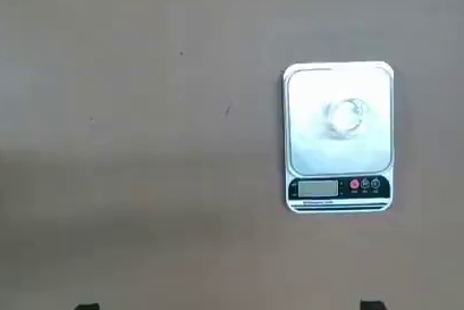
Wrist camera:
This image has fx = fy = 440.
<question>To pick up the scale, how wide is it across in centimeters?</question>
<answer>14.3</answer>
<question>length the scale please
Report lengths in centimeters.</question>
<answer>20.1</answer>
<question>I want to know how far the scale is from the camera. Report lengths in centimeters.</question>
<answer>58.2</answer>
